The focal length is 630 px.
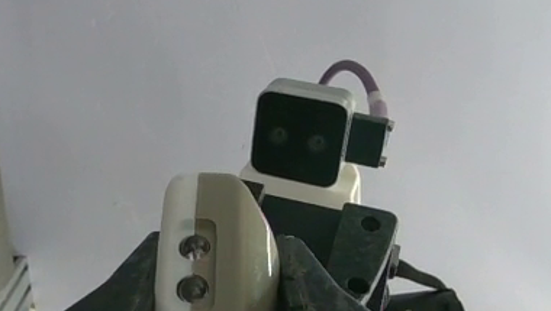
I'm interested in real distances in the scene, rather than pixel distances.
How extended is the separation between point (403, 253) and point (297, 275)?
0.818m

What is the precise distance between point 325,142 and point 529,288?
2.555 ft

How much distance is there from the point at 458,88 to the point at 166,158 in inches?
15.83

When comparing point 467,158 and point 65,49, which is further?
point 467,158

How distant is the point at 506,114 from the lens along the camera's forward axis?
87.9 cm

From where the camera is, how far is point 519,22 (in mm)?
853

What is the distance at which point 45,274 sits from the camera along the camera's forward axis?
32.23 inches

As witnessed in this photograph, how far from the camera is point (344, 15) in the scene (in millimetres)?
813

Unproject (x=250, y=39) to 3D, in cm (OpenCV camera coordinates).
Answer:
(-3.3, -14.7, 80.0)

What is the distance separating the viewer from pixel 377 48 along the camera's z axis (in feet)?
2.723

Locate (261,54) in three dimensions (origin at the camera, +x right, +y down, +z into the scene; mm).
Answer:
(-19, -129, 806)

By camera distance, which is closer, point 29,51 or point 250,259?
point 250,259

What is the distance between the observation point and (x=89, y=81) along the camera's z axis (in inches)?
30.50

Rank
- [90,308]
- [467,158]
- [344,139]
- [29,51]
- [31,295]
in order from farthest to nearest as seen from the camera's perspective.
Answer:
[467,158], [31,295], [29,51], [344,139], [90,308]

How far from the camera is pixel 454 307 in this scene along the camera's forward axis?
0.319 metres

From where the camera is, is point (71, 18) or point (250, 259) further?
point (71, 18)

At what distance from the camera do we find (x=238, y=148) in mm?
827

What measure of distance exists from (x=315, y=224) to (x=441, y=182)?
2.160 ft

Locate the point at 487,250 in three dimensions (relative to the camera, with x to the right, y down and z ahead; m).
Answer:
(0.304, 0.138, 0.923)

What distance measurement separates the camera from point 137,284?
106 mm

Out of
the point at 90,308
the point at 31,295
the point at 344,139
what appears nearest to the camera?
the point at 90,308

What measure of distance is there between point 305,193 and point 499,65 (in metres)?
0.656

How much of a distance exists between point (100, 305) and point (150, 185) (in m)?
0.737
